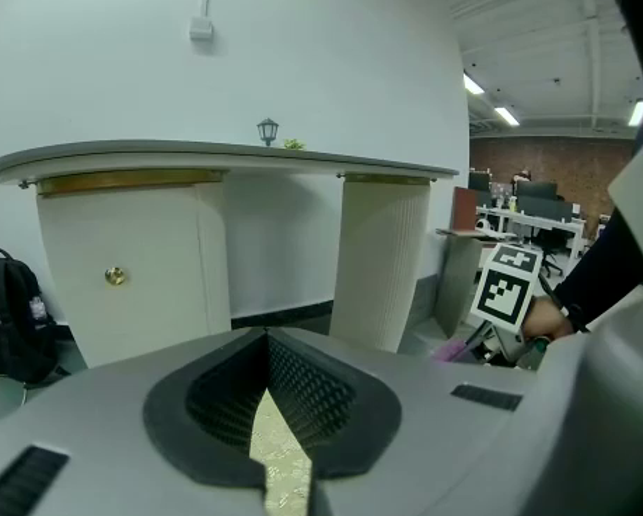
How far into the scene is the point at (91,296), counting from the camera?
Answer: 19.4 cm.
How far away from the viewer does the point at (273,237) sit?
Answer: 87.3 cm.
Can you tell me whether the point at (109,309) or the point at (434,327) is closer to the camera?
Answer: The point at (109,309).
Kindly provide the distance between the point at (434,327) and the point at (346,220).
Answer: 131.3 cm.
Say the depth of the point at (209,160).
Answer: 21.1 cm.
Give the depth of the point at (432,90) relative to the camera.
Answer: 108.1 cm.
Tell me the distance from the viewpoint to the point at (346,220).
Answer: 69.9 cm.
